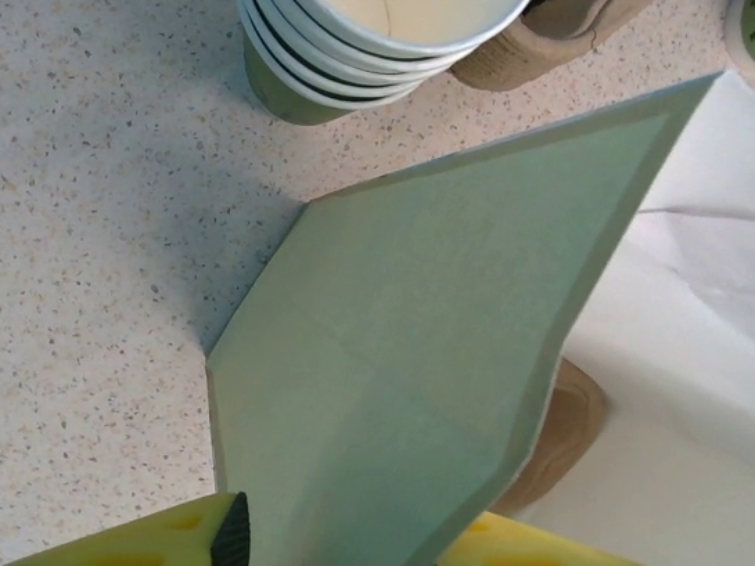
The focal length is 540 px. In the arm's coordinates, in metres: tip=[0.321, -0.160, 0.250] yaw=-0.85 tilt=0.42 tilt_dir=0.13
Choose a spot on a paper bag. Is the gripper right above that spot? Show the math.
Paper bag: at (383, 364)
Where the gripper would land: (324, 521)
Error right in the picture ~ 0.016 m
Error up in the picture ~ 0.023 m
Picture right, in the arm's axes = (cos(yaw), sin(yaw)) = (cos(-0.85), sin(-0.85)) = (0.660, -0.751)
Picture up, in the arm's axes = (-sin(yaw), cos(yaw)) = (0.751, 0.660)
Move = error right * picture right + error up * picture up = 0.016 * (0.660, -0.751) + 0.023 * (0.751, 0.660) = (0.028, 0.003) m
Goal = tip + move = (0.321, -0.160) + (0.028, 0.003) = (0.349, -0.157) m
Distance to move = sqrt(0.028**2 + 0.003**2) = 0.028 m
Lined up (within 0.02 m)? 0.028 >= 0.02, so no
